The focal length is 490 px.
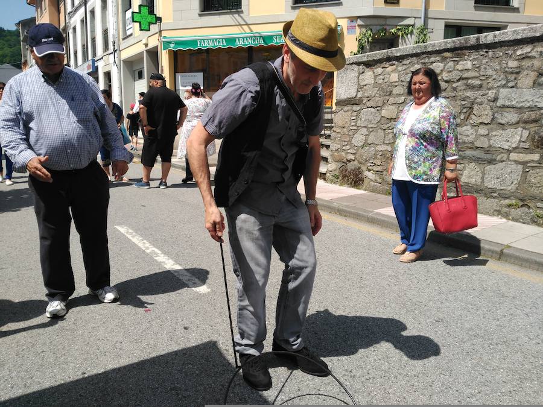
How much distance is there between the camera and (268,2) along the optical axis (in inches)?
671

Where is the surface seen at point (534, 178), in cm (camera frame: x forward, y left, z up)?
(598, -324, 30)

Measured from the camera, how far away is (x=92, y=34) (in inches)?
1153

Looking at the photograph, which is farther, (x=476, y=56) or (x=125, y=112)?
(x=125, y=112)

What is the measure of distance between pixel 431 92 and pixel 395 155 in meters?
0.71

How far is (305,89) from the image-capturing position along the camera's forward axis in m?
2.45

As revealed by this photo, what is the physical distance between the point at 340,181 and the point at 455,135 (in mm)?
4376

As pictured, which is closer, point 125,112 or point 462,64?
point 462,64

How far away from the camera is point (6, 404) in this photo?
2.44 metres

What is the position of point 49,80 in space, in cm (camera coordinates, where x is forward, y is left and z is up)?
(332, 152, 84)

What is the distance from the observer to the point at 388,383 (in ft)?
8.74

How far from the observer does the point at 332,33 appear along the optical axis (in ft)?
7.67

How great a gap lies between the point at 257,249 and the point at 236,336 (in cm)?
81

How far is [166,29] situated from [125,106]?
679 cm

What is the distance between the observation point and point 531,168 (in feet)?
19.7

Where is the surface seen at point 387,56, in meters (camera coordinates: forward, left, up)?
(7.89, -1.88, 2.38)

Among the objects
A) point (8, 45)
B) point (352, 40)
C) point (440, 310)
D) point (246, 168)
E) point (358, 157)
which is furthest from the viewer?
point (8, 45)

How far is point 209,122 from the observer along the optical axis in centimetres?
237

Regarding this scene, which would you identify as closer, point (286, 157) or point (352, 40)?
point (286, 157)

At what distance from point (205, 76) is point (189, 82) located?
2.13ft

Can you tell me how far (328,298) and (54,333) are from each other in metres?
2.00

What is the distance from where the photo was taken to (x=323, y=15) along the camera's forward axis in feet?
7.63

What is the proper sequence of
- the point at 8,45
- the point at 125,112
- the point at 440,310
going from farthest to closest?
the point at 8,45
the point at 125,112
the point at 440,310
